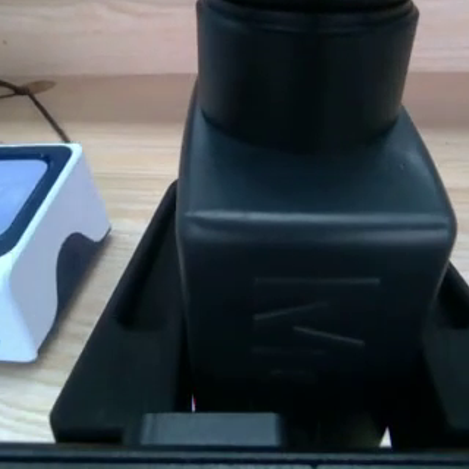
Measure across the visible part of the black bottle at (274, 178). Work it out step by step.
Physical size ≈ 3.6 cm
Edge pixels: (179, 178), (438, 178)
Apparent size = 438 − 179 = 259 px
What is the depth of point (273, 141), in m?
0.068
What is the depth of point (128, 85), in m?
0.552
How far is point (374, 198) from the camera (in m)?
0.062
